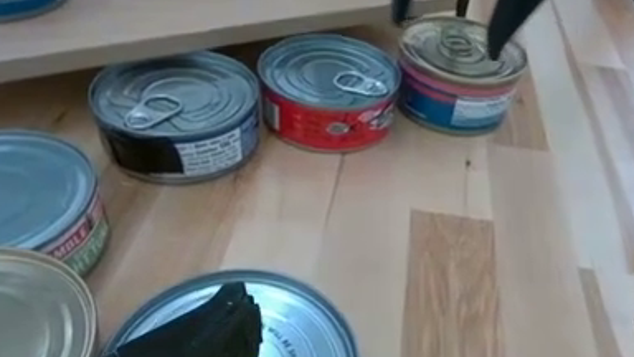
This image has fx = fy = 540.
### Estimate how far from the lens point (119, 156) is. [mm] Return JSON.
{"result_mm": 297}

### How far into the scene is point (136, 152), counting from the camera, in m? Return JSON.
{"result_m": 0.289}

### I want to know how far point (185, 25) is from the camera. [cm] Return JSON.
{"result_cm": 33.9}

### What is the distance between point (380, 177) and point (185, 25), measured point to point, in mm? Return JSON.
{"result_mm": 147}

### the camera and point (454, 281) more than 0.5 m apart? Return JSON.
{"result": false}

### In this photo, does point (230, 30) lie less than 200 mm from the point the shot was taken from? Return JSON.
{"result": false}

